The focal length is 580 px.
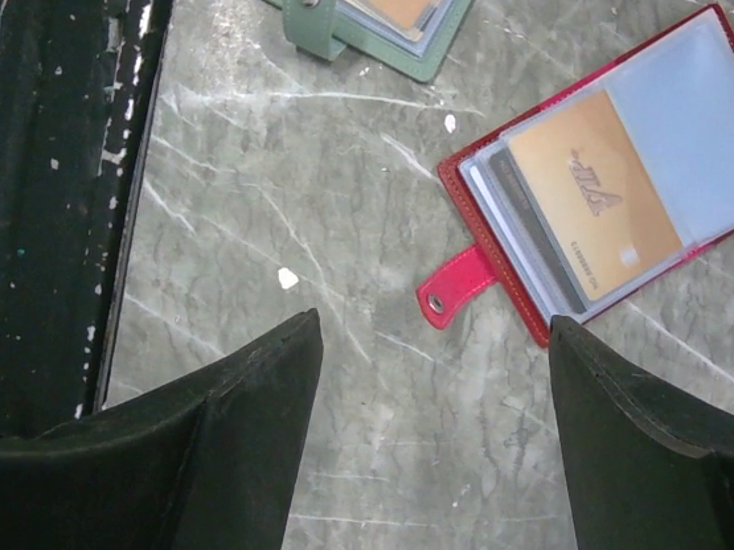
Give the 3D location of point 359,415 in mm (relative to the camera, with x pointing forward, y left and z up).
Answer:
(287, 3, -69)

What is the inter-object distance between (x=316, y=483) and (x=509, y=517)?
0.326 feet

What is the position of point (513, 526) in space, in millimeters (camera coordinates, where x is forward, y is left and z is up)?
(290, -76, -130)

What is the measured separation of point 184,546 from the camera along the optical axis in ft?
0.267

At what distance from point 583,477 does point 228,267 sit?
8.29 inches

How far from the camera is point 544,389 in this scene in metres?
0.281

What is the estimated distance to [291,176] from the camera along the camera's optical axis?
10.84 inches

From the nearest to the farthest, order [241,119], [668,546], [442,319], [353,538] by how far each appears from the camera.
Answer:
[668,546], [442,319], [241,119], [353,538]

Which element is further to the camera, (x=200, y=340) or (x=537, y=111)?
(x=200, y=340)

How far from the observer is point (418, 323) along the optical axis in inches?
11.06

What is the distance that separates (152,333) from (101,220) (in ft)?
0.187

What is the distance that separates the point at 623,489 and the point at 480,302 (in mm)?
200

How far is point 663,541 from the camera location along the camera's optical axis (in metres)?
0.064

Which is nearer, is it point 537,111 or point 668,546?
point 668,546

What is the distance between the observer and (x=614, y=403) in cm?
8.3

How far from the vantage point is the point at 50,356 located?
289mm

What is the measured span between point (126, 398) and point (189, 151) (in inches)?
4.74

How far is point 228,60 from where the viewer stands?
271 millimetres

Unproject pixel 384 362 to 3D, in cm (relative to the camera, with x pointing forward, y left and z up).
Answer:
(28.3, -0.9, -4.3)

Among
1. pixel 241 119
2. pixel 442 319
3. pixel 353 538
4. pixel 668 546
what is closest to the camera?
pixel 668 546

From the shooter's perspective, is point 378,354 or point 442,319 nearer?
point 442,319

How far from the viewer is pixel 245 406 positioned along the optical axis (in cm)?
10.1

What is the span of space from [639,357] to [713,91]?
0.134 m
